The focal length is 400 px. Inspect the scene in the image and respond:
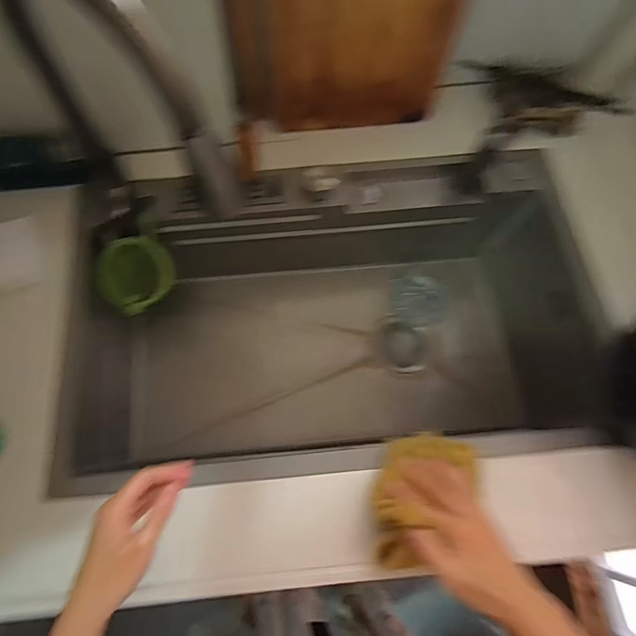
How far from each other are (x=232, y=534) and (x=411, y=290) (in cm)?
49.8

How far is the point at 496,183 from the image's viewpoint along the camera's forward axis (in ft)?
2.092

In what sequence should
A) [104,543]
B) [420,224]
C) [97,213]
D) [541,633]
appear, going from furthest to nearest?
[420,224], [97,213], [541,633], [104,543]

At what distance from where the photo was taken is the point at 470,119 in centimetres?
64.8

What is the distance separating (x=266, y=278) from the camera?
699mm

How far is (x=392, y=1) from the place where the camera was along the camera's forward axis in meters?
0.490

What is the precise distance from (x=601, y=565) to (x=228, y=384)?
0.984 meters

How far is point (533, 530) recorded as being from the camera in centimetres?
59.9

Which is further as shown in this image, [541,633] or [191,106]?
[541,633]

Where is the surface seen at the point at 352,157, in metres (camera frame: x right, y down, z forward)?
(0.051, -0.256, 0.628)

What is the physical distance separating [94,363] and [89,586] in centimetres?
42.8

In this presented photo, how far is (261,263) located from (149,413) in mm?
316

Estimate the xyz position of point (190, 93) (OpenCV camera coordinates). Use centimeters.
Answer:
(-10.4, -18.1, 30.6)

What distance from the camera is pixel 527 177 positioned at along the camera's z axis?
0.619 metres

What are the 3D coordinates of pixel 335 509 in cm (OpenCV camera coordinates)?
(1.8, 22.7, 48.3)

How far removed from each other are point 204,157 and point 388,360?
0.509 metres

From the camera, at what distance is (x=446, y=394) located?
2.333 feet

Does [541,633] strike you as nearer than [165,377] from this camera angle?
Yes

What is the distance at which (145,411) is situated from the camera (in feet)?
2.100

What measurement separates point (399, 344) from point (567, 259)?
0.937 ft

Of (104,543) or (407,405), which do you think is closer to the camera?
(104,543)

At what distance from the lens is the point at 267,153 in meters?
0.562

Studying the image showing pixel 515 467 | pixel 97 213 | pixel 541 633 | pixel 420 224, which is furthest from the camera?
pixel 420 224
